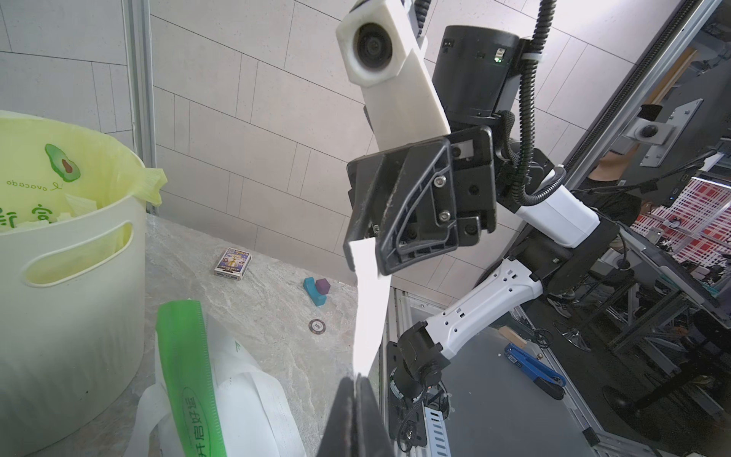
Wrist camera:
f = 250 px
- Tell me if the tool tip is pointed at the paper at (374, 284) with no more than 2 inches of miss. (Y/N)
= Y
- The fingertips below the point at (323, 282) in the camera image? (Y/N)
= Y
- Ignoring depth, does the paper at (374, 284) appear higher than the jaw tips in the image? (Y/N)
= Y
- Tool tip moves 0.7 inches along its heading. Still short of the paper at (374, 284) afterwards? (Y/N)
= Y
